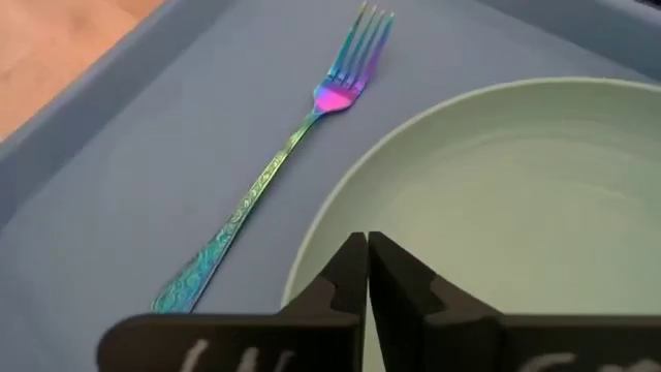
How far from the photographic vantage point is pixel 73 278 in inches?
6.92

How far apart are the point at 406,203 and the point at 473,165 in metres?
0.04

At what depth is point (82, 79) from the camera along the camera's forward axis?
196mm

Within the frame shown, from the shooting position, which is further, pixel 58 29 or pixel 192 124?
pixel 58 29

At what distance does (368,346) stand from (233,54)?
193 millimetres

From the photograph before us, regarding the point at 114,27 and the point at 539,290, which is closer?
the point at 539,290

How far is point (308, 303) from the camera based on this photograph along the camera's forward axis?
0.201ft

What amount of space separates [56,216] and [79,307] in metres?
0.06

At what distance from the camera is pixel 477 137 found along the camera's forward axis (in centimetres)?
17.1

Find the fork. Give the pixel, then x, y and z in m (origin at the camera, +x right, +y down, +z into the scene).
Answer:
(279,165), at (-0.029, -0.012, 0.186)

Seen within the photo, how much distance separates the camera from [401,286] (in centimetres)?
6.8

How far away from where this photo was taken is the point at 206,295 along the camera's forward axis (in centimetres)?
16.7

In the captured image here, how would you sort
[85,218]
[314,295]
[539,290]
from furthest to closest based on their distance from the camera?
[85,218], [539,290], [314,295]

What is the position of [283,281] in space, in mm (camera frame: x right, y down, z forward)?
(-24, 47, 166)

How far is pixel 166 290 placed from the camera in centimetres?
16.9

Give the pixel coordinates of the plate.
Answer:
[516,207]

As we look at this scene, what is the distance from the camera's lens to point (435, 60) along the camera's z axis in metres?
0.20

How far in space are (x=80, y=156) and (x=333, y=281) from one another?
0.677 ft

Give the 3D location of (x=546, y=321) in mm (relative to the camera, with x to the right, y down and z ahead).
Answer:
(22, 14, 34)
